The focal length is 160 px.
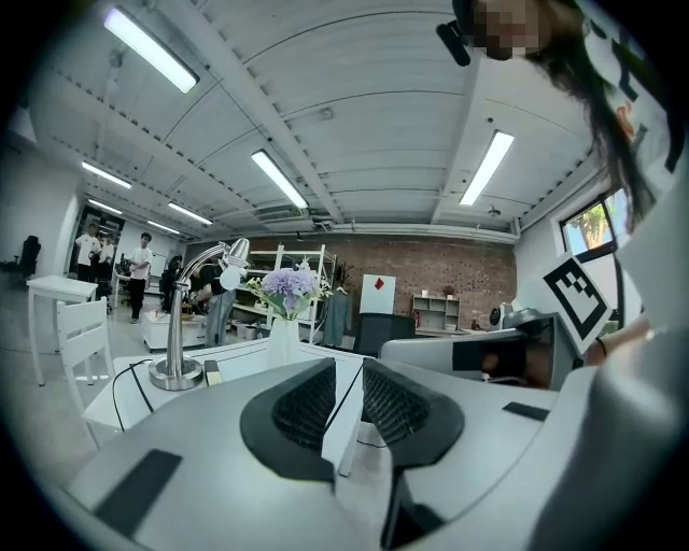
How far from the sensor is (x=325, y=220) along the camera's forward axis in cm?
322.0

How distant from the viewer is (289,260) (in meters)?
3.606

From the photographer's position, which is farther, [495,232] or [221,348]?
[495,232]

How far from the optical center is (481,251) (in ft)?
8.938

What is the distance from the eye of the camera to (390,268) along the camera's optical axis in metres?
3.127

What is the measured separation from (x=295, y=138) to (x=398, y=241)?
2.515 m

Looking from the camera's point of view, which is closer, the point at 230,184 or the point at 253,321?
the point at 230,184

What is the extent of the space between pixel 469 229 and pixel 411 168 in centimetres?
162.7

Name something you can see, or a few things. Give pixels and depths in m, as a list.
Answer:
- flowers (286,286): 0.272 m

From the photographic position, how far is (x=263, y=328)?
8.961 ft

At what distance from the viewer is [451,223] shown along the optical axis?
117.67 inches

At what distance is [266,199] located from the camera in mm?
2958

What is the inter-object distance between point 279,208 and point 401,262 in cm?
270.2

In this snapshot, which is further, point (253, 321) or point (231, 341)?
point (253, 321)

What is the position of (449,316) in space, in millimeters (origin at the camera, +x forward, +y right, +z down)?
(2670, 1891, 717)

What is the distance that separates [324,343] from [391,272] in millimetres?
1819

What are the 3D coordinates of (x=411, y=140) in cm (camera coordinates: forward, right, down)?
(143.7, 73.2, -155.3)

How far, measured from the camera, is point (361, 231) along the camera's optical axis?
3166 mm
